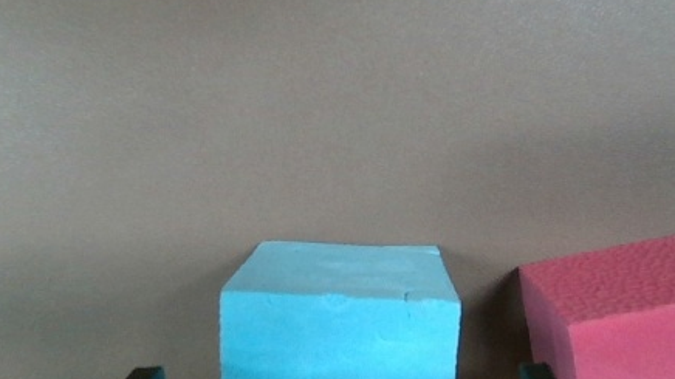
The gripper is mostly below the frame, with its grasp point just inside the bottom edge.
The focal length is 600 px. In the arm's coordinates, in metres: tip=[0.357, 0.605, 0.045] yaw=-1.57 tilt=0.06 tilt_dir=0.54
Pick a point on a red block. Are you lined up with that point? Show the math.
Red block: pixel (671, 338)
Spot straight below the gripper: (345, 373)
Offset right in the picture ~ 0.085 m
Offset up in the picture ~ 0.012 m
Picture right, in the arm's axes = (cos(yaw), sin(yaw)) = (cos(-1.57), sin(-1.57)) = (0.001, -1.000)
Picture up, in the arm's axes = (-sin(yaw), cos(yaw)) = (1.000, 0.001)
Move = offset right * picture right + offset up * picture up = 0.085 * (0.001, -1.000) + 0.012 * (1.000, 0.001) = (0.012, -0.085) m
Target = tip + move = (0.357, 0.605) + (0.012, -0.085) = (0.369, 0.520) m
Distance to move = sqrt(0.012**2 + (-0.085)**2) = 0.086 m
Lined up (within 0.02 m)? 0.086 >= 0.02, so no
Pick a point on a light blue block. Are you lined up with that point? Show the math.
Light blue block: pixel (338, 334)
Spot straight below the gripper: (345, 373)
Offset right in the picture ~ -0.001 m
Offset up in the picture ~ 0.015 m
Picture right, in the arm's axes = (cos(yaw), sin(yaw)) = (cos(-1.57), sin(-1.57)) = (0.001, -1.000)
Picture up, in the arm's axes = (-sin(yaw), cos(yaw)) = (1.000, 0.001)
Move = offset right * picture right + offset up * picture up = -0.001 * (0.001, -1.000) + 0.015 * (1.000, 0.001) = (0.015, 0.001) m
Target = tip + move = (0.357, 0.605) + (0.015, 0.001) = (0.372, 0.606) m
Distance to move = sqrt(0.015**2 + 0.001**2) = 0.015 m
Lined up (within 0.02 m)? 0.015 < 0.02, so yes
